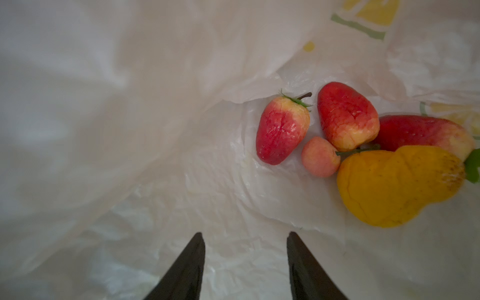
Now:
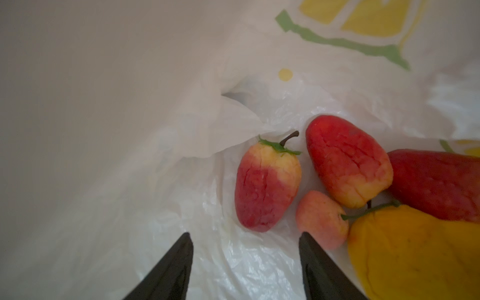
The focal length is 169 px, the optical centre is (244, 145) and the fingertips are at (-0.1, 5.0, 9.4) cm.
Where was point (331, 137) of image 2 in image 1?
[337, 97]
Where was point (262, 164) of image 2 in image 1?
[281, 109]
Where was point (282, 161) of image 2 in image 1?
[296, 108]
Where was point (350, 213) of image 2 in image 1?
[343, 155]
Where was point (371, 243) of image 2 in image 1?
[354, 166]
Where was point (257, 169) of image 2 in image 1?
[277, 113]
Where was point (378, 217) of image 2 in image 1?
[362, 153]
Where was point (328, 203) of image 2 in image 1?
[327, 143]
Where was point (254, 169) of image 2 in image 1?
[274, 112]
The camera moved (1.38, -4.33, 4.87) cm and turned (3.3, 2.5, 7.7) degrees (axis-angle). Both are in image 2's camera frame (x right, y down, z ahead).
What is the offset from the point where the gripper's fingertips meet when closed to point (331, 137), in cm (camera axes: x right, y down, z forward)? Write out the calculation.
Same point in image 1: (337, 97)
Lens distortion: small, but non-square pixels can throw off triangulation
Depth: about 13.6 cm
Right of the camera = (x - centre x) * depth / focal length = (331 - 244) * 13.6 / 169 = 7.0 cm
Down from the camera = (y - centre y) * depth / focal length = (137 - 145) * 13.6 / 169 = -0.6 cm
From the fingertips = (right, down, depth) - fingertips = (7.0, -0.6, 13.6) - (-0.1, 5.0, 9.4) = (7.1, -5.6, 4.2) cm
Between the fingers? no
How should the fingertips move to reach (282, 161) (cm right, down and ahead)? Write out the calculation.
Same point in image 1: (296, 108)
Lens distortion: small, but non-square pixels can throw off triangulation
Depth: about 13.2 cm
Right of the camera: about 2.9 cm
Down from the camera: about 1.1 cm
From the fingertips = (right, down, depth) - fingertips = (2.9, 1.1, 13.2) - (-0.1, 5.0, 9.4) = (3.0, -3.9, 3.8) cm
Between the fingers? no
